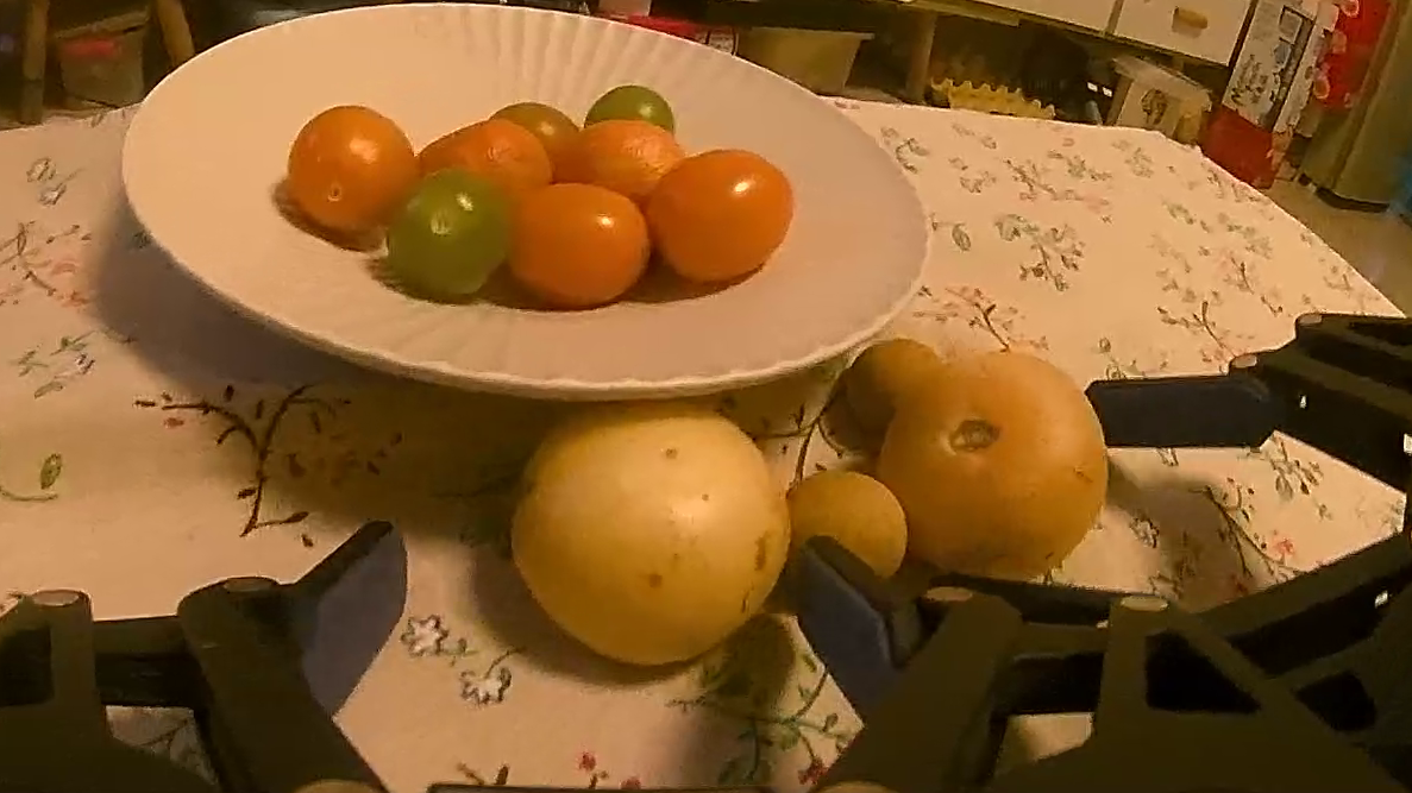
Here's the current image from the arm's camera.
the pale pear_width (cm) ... 4.9
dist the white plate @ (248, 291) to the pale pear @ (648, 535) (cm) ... 8.5
